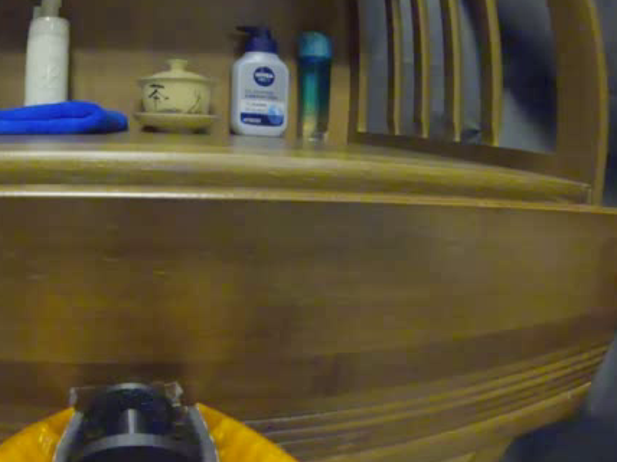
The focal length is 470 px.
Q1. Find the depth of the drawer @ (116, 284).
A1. 133 millimetres

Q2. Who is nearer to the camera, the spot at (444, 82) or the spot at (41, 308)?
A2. The spot at (41, 308)

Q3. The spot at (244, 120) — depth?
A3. 469 millimetres

